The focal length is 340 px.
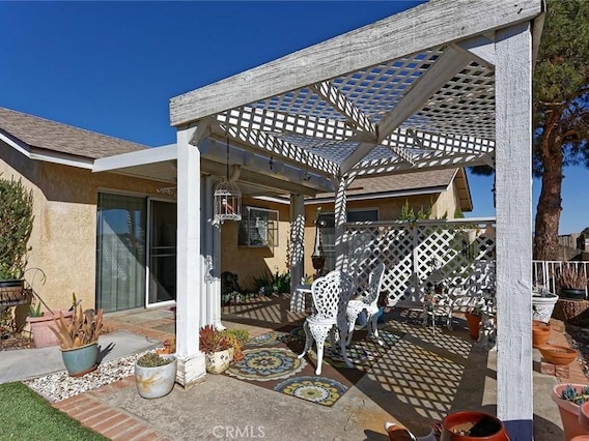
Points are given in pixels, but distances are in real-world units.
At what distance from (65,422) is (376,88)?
417 centimetres

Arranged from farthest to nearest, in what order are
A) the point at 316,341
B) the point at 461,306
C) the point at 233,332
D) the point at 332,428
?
the point at 461,306
the point at 233,332
the point at 316,341
the point at 332,428

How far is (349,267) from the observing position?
23.8 ft

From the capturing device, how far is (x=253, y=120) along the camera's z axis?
4022 millimetres

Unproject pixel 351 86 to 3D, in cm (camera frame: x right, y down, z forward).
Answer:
(56, -134, 334)

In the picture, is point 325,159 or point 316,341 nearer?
point 316,341

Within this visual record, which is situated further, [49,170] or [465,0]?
[49,170]

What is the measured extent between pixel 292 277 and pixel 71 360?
4353 millimetres

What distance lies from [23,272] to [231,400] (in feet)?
14.2

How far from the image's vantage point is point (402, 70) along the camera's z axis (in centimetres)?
306

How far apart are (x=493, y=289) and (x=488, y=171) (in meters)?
5.53

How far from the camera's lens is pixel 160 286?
7264 millimetres

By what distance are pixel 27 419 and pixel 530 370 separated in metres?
3.92

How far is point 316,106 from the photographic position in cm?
379

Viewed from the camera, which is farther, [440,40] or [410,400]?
[410,400]

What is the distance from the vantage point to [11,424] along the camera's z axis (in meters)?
2.83

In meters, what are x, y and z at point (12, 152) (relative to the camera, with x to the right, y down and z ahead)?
(-4.78, -1.15, 5.78)

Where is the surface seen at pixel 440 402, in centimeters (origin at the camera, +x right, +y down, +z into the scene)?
(138, 172, 316)

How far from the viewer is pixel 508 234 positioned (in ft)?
6.99

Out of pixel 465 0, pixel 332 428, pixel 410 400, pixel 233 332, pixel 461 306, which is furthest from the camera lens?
pixel 461 306

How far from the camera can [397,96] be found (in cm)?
368

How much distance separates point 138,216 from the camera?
6.88 m

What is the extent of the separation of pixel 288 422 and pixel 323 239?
7701 millimetres
